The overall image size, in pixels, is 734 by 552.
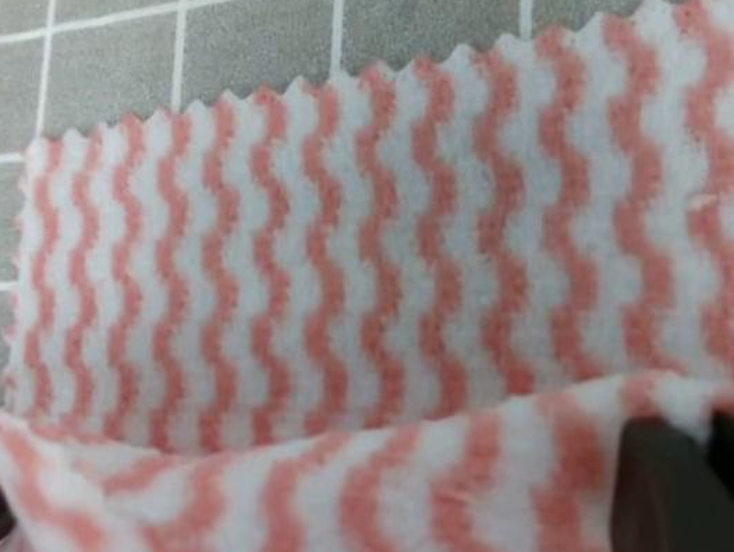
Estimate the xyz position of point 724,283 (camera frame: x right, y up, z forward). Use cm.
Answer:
(7.0, -0.2, 16.9)

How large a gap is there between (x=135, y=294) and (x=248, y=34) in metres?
0.07

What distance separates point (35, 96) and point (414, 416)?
150 mm

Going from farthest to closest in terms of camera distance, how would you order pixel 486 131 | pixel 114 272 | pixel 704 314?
pixel 114 272, pixel 486 131, pixel 704 314

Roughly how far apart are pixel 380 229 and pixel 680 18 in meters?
0.08

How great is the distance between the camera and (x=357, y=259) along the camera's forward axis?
0.20 meters

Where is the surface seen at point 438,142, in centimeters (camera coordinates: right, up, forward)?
(1.6, 3.1, 19.8)

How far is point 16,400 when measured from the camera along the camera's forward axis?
0.751 ft

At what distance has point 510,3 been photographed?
0.20m

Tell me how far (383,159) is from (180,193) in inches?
2.21

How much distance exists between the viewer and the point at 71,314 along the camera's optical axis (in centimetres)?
22.7

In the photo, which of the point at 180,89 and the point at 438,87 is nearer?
the point at 438,87

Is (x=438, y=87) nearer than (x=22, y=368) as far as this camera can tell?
Yes

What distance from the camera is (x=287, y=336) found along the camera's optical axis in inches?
7.88

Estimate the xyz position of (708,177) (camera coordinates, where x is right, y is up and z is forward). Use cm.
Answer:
(6.9, 2.0, 17.4)

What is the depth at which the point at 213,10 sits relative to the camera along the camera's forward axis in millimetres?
231

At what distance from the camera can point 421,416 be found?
7.28 inches

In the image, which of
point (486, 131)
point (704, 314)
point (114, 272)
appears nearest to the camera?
point (704, 314)

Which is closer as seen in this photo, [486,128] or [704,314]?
[704,314]

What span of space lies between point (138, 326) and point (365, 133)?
3.00 inches

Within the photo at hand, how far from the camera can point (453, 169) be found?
196 millimetres

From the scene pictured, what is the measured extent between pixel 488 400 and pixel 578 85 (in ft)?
0.23

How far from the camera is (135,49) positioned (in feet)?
0.78
